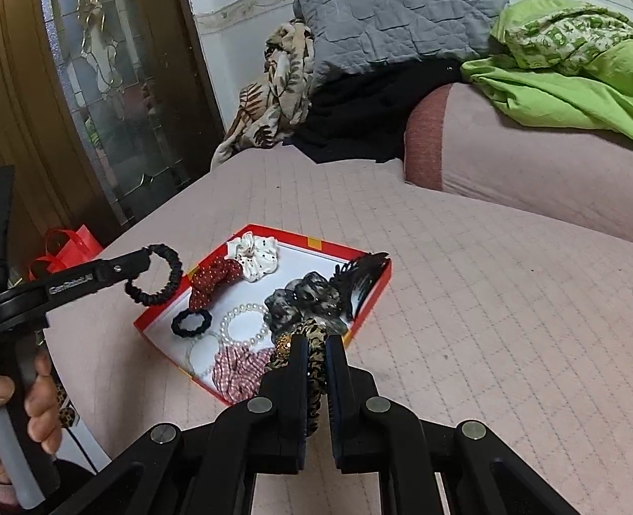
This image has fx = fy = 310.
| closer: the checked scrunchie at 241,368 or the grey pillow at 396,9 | the checked scrunchie |
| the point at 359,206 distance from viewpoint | 579 mm |
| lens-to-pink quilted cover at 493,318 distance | 334 mm |
